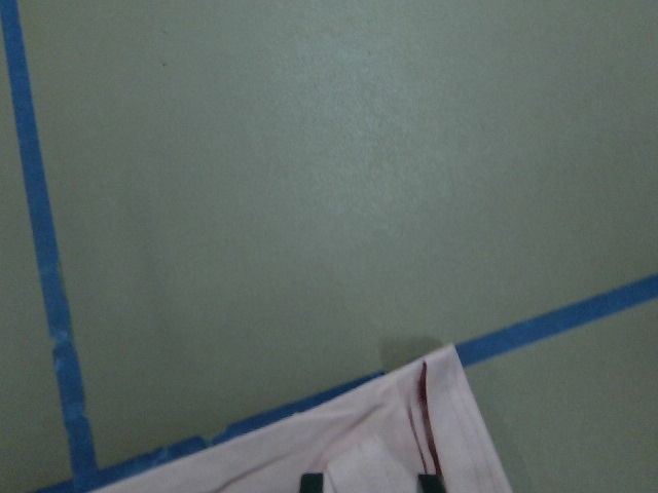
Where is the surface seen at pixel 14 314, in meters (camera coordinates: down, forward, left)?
(0.031, 0.210, 0.140)

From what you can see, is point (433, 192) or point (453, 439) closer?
point (453, 439)

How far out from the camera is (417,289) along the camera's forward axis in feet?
0.712

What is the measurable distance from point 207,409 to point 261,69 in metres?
0.172

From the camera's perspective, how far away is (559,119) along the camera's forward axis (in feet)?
0.806

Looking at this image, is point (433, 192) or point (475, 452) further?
point (433, 192)

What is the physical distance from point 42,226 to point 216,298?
91mm

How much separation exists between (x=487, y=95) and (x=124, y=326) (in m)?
0.212

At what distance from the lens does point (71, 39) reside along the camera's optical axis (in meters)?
0.258

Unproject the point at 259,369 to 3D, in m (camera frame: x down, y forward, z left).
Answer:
(0.053, 0.204, 0.030)

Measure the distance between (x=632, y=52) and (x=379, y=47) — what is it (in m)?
0.139

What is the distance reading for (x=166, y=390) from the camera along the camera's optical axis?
0.660 ft

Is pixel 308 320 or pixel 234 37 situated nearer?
pixel 308 320

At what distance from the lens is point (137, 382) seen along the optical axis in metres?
0.202

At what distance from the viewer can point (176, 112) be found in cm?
24.4

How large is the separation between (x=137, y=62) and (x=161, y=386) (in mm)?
169

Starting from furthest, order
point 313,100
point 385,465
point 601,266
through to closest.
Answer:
1. point 313,100
2. point 601,266
3. point 385,465

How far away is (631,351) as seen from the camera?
209 millimetres

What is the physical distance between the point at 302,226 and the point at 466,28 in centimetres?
14.7

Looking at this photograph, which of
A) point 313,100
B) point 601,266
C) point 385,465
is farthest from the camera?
point 313,100

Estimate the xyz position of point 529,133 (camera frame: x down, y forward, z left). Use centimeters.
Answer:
(-5.7, 24.3, -10.2)

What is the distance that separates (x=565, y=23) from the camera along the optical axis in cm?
26.5

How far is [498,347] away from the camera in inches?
8.24
